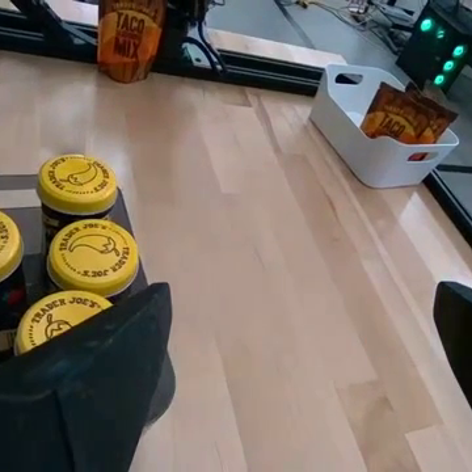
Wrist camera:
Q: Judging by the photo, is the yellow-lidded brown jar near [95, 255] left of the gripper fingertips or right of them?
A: left
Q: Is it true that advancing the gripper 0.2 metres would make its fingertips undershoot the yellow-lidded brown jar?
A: no
